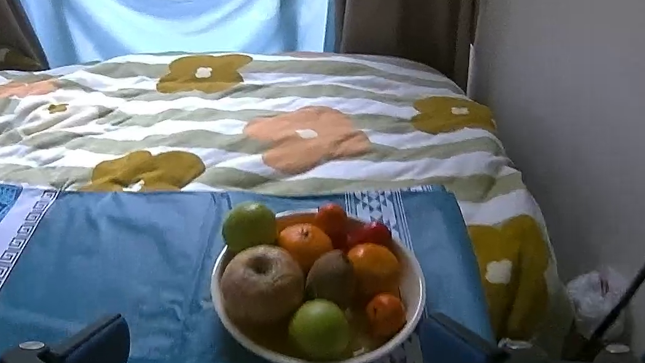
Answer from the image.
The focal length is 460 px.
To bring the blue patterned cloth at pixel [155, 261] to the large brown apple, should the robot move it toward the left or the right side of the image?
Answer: right
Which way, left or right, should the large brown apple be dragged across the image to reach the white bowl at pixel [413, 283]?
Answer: right
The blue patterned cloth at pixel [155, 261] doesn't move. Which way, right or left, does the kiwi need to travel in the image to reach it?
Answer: left
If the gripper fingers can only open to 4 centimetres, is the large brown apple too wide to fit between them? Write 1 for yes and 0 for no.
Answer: 1
